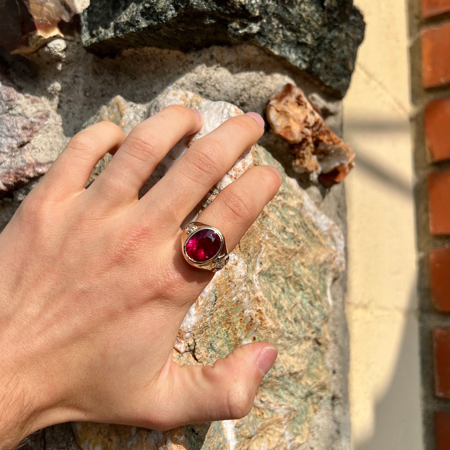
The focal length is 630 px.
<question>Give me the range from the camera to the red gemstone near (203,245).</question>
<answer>26 cm</answer>
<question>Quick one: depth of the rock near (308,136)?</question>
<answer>31 cm</answer>
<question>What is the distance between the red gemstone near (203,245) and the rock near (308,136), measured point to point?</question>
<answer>9 cm</answer>
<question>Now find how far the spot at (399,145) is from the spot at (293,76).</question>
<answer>12 cm</answer>
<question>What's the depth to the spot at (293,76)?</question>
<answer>32 cm</answer>
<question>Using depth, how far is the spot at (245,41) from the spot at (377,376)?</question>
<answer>21 cm</answer>
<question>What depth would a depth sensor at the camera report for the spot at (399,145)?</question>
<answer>41 cm</answer>
